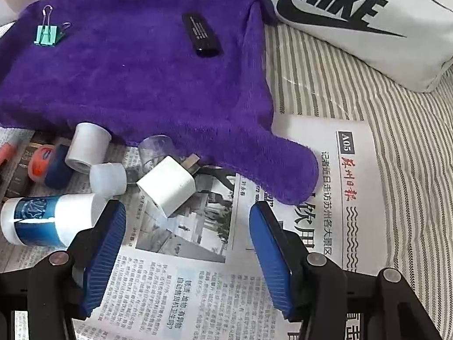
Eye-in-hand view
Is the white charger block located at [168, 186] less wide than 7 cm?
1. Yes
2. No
1
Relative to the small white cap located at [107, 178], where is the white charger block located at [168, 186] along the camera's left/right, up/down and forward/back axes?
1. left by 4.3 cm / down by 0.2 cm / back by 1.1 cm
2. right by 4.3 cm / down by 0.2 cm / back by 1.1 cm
2
